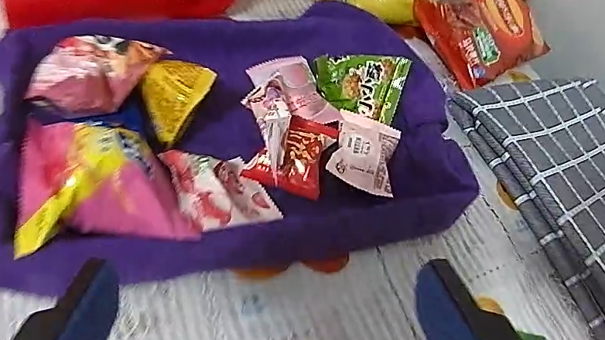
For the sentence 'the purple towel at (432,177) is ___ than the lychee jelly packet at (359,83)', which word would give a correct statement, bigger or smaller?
bigger

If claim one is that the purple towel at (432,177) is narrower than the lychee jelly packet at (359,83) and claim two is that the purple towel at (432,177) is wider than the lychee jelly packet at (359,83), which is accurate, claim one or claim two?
claim two

